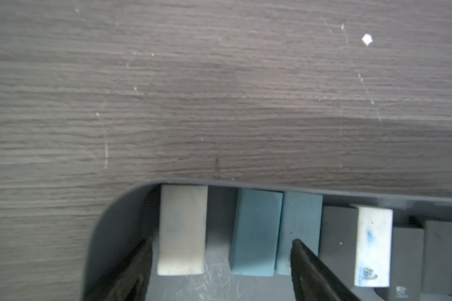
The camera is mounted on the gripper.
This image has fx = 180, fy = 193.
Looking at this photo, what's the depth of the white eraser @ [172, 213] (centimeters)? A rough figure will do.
Close to 10 centimeters.

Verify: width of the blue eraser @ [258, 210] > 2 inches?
no

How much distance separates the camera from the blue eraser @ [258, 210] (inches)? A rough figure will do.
It's 4 inches away.

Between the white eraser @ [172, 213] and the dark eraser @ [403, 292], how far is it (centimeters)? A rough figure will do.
Estimated: 15 centimeters.

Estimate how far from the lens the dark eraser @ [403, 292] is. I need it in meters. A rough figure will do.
About 0.11 meters.

